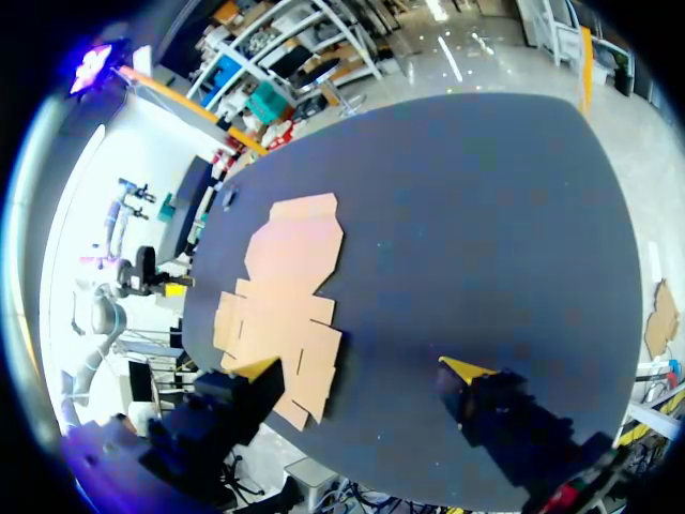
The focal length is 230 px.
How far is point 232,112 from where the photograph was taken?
2.158 meters

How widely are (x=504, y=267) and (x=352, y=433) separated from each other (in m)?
0.290

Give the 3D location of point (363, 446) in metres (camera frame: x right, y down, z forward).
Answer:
(0.007, 0.234, 0.242)

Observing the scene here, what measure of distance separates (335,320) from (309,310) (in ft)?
0.170

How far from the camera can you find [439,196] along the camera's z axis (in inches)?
11.07

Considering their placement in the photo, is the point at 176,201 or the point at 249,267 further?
the point at 176,201

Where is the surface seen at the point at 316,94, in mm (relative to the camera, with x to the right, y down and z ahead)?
(-490, -2122, 1974)

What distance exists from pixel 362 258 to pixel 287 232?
187 millimetres

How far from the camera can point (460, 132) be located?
285mm

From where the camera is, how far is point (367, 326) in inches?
11.32

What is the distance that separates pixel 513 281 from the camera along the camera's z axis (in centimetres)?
20.9

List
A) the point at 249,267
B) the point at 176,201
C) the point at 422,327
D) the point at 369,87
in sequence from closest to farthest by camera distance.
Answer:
the point at 422,327 → the point at 249,267 → the point at 176,201 → the point at 369,87

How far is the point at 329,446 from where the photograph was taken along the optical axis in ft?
0.870

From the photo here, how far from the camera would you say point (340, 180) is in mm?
387

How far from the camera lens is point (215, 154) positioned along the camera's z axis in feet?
8.567

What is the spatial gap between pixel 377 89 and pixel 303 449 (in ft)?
8.282

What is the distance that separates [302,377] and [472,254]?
0.298m

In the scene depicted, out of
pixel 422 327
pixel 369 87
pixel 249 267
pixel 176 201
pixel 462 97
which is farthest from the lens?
pixel 369 87

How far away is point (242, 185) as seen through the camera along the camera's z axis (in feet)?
2.087

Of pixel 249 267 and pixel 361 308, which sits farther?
pixel 249 267

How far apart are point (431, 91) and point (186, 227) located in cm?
208.7

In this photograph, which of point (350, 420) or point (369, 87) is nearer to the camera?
point (350, 420)

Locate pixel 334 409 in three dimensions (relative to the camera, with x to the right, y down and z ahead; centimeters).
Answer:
(-3.3, 19.2, 27.8)
